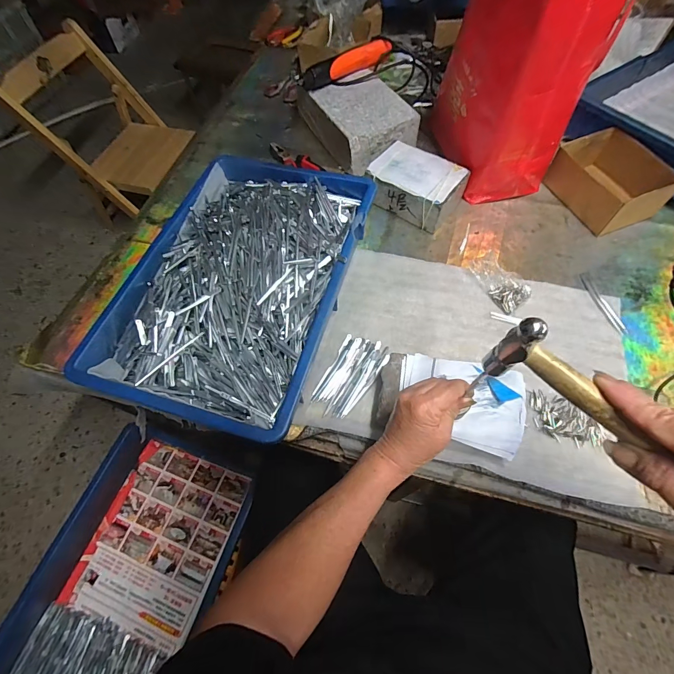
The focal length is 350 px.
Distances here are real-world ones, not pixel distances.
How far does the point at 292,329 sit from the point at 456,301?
24.9 cm

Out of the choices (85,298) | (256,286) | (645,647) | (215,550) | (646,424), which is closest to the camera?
(646,424)

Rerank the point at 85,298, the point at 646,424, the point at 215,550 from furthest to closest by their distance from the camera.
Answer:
1. the point at 215,550
2. the point at 85,298
3. the point at 646,424

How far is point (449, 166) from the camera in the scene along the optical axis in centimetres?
57.3

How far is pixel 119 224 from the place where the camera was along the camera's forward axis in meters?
1.218

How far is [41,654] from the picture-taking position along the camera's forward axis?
0.526 metres

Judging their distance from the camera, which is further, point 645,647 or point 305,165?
point 645,647

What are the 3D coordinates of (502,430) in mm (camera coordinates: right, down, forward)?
(187, 106, 398)

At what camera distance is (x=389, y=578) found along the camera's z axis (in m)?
0.804

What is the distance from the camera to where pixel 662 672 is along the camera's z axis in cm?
69.5

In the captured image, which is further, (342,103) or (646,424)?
(342,103)

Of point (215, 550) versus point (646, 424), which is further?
point (215, 550)

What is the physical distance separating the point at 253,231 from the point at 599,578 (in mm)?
1012

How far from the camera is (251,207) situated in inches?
20.68

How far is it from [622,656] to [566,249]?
0.827 m

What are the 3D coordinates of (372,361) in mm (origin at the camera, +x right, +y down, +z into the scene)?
(48, 34, 479)

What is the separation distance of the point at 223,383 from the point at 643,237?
67.9cm

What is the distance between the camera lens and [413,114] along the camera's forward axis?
61.1 cm

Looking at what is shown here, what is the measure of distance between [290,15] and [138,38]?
4.226 ft

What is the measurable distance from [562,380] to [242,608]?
11.33 inches

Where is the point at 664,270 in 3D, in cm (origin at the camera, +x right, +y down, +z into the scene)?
(49.2, -10.0, 52.9)

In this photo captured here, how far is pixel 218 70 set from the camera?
1467mm

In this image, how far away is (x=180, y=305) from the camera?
472 mm
